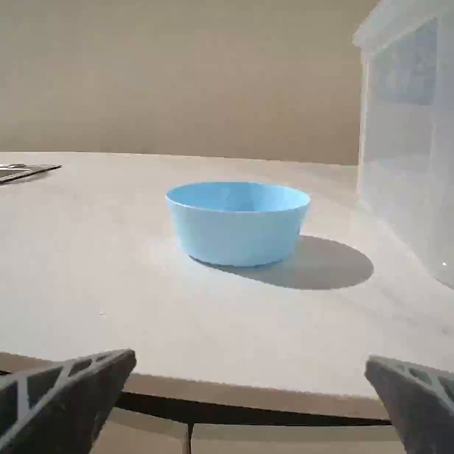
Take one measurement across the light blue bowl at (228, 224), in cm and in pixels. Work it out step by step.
True size ≈ 9.7 cm
Edges: (173, 223), (300, 225)
Size in pixels = √((300 - 173)² + (225 - 223)²) = 127 px
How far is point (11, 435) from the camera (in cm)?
6.1
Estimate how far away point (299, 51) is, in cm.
103.5
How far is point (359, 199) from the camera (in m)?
0.546
